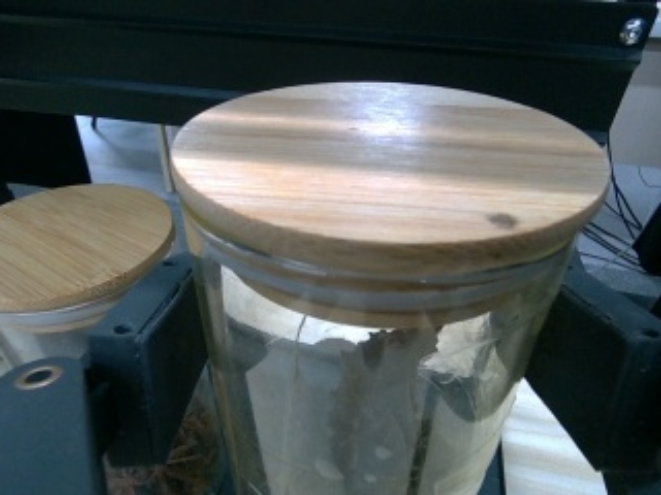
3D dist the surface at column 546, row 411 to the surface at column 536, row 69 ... 21.7 centimeters
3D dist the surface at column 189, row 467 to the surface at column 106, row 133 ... 234.9 centimeters
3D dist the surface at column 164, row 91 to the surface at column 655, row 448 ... 21.9 centimeters
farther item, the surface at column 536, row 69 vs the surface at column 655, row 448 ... the surface at column 536, row 69
